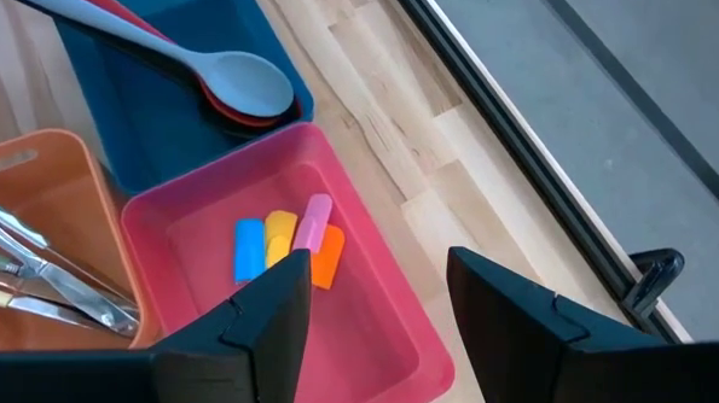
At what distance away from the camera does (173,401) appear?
0.117 feet

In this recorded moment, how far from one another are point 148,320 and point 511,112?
398 mm

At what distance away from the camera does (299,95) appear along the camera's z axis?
392 mm

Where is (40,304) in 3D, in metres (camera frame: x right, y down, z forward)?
(-0.271, 0.088, 0.324)

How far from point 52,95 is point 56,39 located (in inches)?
2.98

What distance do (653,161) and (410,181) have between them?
1422 mm

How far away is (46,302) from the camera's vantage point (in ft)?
1.070

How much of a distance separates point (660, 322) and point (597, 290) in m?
0.056

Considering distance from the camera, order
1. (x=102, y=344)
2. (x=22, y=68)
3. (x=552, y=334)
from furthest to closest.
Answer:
(x=22, y=68) → (x=102, y=344) → (x=552, y=334)

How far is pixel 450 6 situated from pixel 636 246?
1.112 m

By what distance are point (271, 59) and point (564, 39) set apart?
5.054ft

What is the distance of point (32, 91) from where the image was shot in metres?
0.417

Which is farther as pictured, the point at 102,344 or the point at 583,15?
the point at 583,15

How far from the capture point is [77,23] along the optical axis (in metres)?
0.361

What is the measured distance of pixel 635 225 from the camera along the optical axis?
4.369 feet

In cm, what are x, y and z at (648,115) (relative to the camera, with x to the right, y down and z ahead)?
(108.1, -32.3, 148.3)

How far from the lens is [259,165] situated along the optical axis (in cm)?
38.1

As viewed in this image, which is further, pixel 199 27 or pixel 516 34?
pixel 516 34

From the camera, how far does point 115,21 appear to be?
361mm

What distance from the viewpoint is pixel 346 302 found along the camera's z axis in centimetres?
37.5

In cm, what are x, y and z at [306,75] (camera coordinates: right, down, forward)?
(-6.1, -14.4, 44.6)

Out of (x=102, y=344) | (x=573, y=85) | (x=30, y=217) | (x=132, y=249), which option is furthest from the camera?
(x=573, y=85)

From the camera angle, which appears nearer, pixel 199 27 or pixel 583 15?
pixel 199 27
